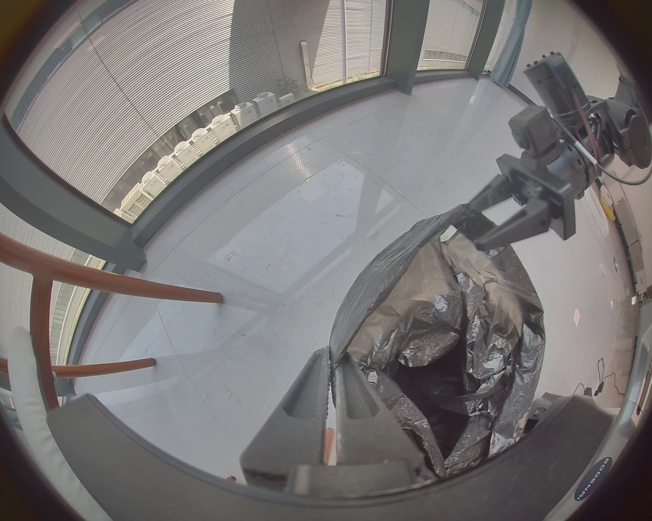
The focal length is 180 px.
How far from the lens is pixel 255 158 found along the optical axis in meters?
0.476

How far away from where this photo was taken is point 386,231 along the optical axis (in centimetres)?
40.2

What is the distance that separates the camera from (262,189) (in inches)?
17.45

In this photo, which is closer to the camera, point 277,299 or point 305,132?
point 277,299

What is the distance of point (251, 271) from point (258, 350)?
176mm

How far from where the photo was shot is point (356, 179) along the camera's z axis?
444mm

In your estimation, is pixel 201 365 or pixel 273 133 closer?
pixel 201 365

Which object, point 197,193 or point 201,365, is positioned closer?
point 201,365

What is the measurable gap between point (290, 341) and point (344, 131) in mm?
632

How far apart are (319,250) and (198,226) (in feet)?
1.148

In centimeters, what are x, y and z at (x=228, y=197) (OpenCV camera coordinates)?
(-27.2, -17.8, 44.0)

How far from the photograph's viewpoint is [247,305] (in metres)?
0.363

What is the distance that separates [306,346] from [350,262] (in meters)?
0.202

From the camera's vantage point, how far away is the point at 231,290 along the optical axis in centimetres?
37.2

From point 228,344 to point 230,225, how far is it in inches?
11.43

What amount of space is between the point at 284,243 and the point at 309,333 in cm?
20.8

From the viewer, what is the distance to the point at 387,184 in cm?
44.0

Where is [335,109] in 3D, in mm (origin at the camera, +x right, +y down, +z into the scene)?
(36, -576, 538)

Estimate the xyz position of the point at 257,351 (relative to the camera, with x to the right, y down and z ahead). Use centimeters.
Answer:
(-14.6, 19.3, 33.5)

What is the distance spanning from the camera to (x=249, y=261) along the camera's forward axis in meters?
0.390

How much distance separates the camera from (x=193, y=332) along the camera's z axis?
0.345m
